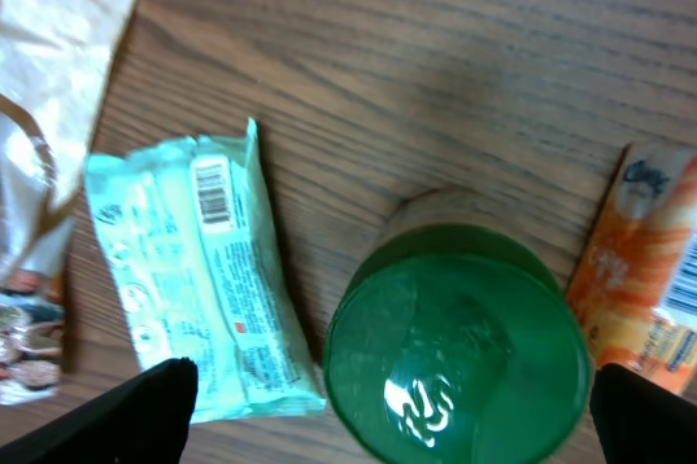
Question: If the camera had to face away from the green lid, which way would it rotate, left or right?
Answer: left

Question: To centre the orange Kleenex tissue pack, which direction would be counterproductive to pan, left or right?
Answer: left

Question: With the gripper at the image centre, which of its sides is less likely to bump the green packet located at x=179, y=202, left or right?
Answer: right

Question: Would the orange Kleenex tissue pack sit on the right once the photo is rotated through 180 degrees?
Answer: no

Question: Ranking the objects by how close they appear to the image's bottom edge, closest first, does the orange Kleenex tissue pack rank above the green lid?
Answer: no

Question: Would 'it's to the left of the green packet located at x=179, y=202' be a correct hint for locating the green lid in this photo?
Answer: no

